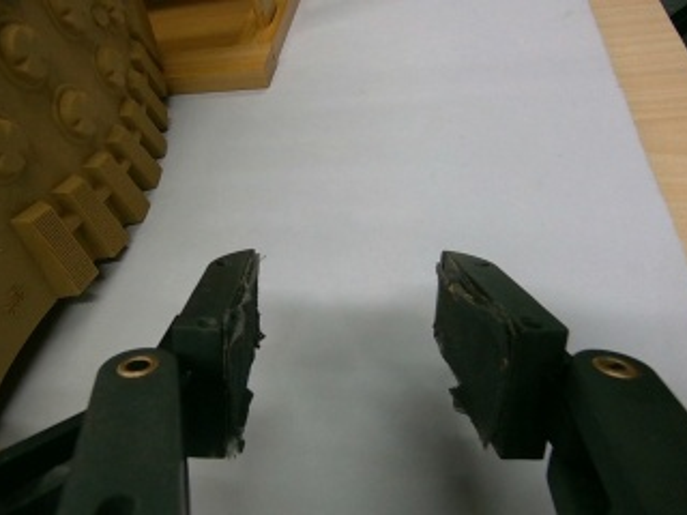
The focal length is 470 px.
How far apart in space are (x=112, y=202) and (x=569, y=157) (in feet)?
0.51

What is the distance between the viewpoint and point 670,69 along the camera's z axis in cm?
19.9

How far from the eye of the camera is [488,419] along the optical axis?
0.253ft

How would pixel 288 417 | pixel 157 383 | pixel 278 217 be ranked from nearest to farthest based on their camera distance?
pixel 157 383
pixel 288 417
pixel 278 217

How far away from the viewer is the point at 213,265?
0.09m

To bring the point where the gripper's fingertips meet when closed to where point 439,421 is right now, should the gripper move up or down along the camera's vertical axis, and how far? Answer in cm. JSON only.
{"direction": "down", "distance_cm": 3.2}

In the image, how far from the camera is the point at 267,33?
0.22 meters

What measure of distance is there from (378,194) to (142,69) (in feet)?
0.36

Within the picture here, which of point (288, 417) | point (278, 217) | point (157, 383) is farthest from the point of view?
point (278, 217)

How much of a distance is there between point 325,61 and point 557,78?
0.322 ft

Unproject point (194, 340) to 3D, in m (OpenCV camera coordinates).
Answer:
(-0.023, 0.013, 0.070)

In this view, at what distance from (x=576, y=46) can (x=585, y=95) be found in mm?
33

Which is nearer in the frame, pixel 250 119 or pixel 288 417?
pixel 288 417

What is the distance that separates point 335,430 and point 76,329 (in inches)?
3.62

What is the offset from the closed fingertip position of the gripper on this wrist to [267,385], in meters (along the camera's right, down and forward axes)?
(-0.021, 0.027, 0.014)

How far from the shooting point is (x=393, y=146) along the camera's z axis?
0.18 meters

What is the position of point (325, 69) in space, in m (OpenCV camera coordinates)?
(-0.009, -0.085, 0.211)

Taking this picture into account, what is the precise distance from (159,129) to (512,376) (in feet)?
0.59

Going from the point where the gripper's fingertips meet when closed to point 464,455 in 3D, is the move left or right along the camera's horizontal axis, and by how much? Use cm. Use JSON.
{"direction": "right", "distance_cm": 2.8}

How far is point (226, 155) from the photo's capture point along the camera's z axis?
186 mm

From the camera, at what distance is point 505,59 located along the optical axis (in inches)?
7.76

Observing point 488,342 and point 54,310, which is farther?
point 54,310

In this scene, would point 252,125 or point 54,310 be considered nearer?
point 54,310

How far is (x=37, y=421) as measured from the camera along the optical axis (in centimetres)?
12.3

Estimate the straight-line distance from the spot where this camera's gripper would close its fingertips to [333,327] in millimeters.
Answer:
25

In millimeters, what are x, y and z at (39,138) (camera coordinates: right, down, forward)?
(-85, -33, 123)

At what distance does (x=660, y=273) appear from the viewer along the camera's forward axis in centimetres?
13.2
